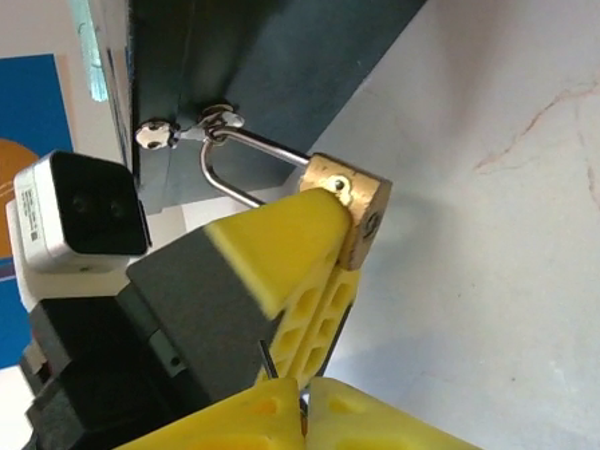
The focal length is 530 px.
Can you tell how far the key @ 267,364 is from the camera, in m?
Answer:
0.143 m
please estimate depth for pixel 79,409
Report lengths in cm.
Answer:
14.2 cm
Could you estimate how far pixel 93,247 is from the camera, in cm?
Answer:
19.1 cm
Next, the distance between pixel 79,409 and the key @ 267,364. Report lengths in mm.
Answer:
52 mm
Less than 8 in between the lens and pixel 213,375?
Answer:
yes
